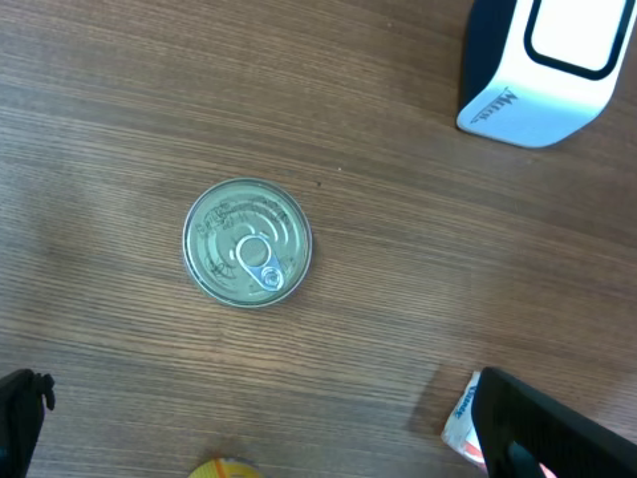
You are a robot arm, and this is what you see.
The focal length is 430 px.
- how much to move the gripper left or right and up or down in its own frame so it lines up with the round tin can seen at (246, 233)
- Left: 0.7 centimeters / down: 3.4 centimeters.
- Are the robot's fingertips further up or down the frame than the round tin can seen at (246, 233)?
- Down.
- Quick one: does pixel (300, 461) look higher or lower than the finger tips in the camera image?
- Lower.
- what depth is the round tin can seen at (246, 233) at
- ~25.1 centimeters.
